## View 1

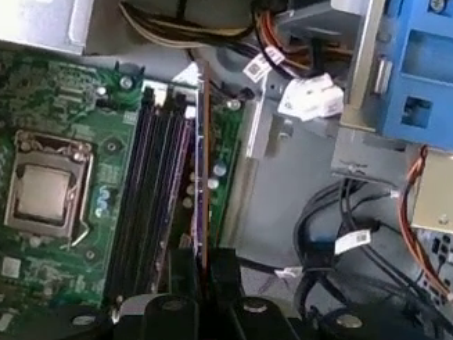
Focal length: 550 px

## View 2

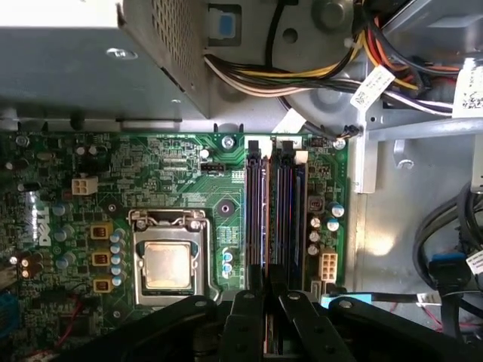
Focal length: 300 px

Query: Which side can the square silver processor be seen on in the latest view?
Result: Left
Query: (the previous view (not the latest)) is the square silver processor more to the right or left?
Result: Left
